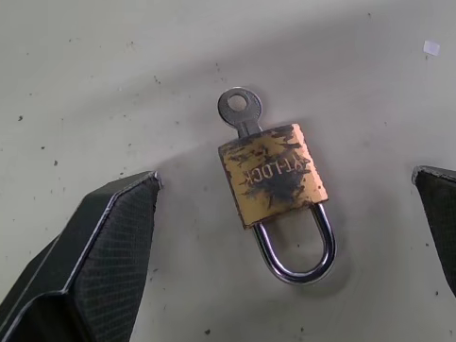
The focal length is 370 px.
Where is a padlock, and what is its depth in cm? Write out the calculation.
Pixel: (271, 171)
Opposite edges: (237, 88), (314, 281)
Size in pixels = sqrt((314 - 237)**2 + (281 - 88)**2) = 208 px
Physical size ~ 5.9 cm
Depth = focal length * physical size / size in pixels = 370 * 5.9 / 208 = 10.5 cm
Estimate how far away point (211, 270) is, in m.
0.10
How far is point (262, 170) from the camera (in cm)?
10.0
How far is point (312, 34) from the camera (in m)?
0.12
